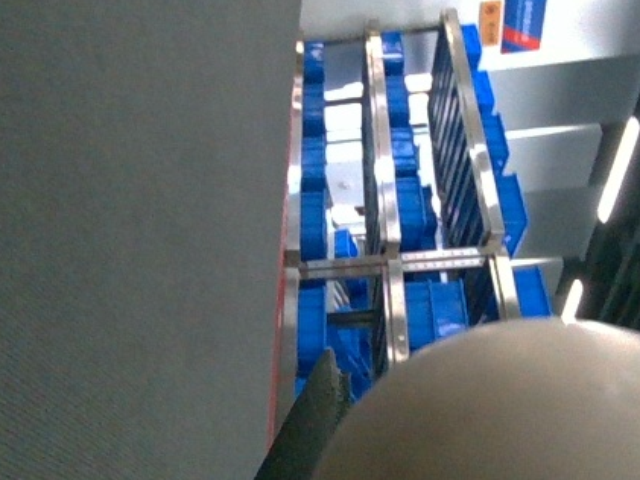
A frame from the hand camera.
[request] Depth comparison between the spot at pixel x=158, y=84 and the spot at pixel x=540, y=467: which is farther? Answer in a sentence.
[reply] Comparing the spot at pixel x=540, y=467 and the spot at pixel x=158, y=84, the more distant object is the spot at pixel x=158, y=84.
[request] For this image, determine the depth of the spot at pixel x=260, y=374. Answer in a sentence.
[reply] The camera sees the spot at pixel x=260, y=374 at a depth of 67.0 cm.
[request] please estimate depth for the spot at pixel x=403, y=382
Answer in a sentence.
[reply] Relative to the camera, the spot at pixel x=403, y=382 sits at a depth of 8.6 cm.
[request] Between the spot at pixel x=23, y=290 and the spot at pixel x=260, y=374, how far is it? Answer in a sentence.
[reply] The spot at pixel x=260, y=374 and the spot at pixel x=23, y=290 sit about 43.6 cm from each other.
[request] How far is the spot at pixel x=351, y=464 from me, looking through this camera? Answer in a sentence.
[reply] Relative to the camera, the spot at pixel x=351, y=464 sits at a depth of 8.0 cm.
